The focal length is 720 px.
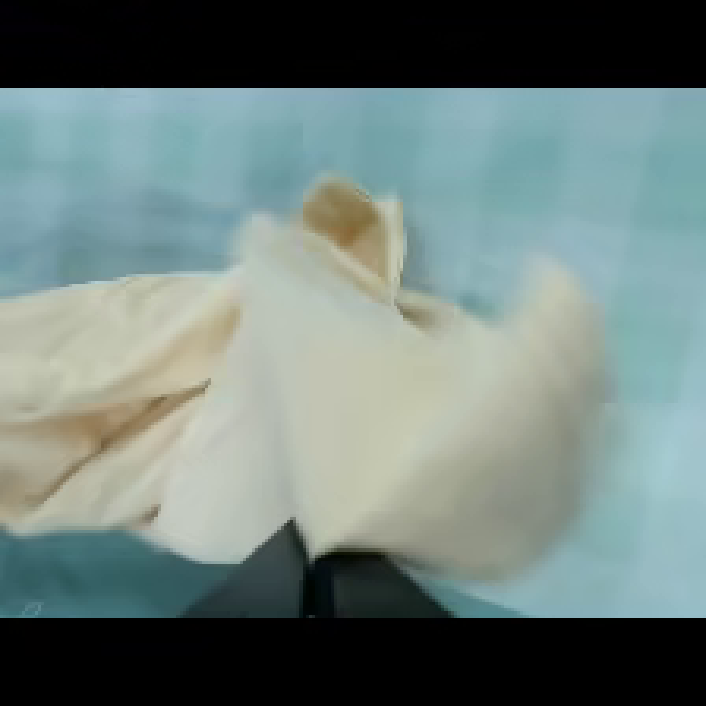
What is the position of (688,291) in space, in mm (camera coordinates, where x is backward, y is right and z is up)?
(-345, 182, 48)

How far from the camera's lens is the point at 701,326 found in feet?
1.129

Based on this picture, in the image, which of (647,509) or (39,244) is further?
(39,244)

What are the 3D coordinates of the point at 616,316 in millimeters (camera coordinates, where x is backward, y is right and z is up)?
(-361, 155, 38)

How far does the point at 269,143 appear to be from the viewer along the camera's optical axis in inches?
17.45

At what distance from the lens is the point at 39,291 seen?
54.2 centimetres

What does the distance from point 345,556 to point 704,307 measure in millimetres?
266

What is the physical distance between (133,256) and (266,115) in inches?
5.35

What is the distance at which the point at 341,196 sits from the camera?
1.387 feet

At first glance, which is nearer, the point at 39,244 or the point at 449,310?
the point at 449,310

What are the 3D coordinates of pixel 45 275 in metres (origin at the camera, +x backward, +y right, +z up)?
(-0.542, -0.195, 0.088)

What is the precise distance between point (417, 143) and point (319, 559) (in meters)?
0.298

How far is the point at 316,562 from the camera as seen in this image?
0.542 feet

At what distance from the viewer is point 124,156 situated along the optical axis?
500 mm

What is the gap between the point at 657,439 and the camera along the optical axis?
1.170 ft

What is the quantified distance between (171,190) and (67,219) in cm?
9.7

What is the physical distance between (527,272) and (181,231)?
9.03 inches

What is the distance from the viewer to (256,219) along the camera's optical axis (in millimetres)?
454

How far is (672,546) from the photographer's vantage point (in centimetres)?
35.6

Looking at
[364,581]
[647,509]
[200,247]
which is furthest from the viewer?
[200,247]

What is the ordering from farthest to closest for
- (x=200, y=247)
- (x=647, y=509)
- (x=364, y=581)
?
(x=200, y=247), (x=647, y=509), (x=364, y=581)

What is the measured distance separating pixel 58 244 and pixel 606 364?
0.388m
